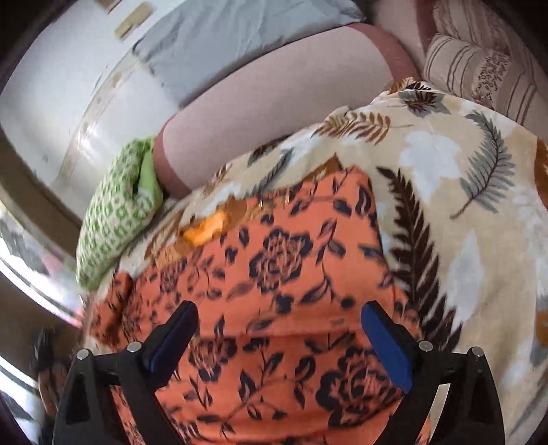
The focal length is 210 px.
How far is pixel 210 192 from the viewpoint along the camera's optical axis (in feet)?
1.288

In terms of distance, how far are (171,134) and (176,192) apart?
159mm

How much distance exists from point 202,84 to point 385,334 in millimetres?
634

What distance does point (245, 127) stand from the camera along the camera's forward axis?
41.0 cm

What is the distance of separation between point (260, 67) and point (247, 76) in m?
0.037

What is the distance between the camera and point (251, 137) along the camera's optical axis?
1.375ft

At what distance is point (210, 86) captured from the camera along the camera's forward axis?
1.425ft

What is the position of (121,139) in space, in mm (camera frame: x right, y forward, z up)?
(-646, 609, 409)

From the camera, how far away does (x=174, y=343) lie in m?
0.078

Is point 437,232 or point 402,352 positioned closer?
point 402,352

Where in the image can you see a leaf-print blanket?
[462,178]

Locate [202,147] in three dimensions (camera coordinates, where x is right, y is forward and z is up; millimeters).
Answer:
(-178, 437, 216)

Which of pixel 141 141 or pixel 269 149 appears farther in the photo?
pixel 141 141

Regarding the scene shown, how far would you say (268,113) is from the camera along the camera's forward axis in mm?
391

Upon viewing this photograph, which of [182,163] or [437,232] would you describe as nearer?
[437,232]

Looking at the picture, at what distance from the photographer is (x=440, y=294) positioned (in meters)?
0.108

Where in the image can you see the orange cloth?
(274, 274)

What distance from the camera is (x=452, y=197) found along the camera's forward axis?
0.448 feet

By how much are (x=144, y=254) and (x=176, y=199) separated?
17.9cm
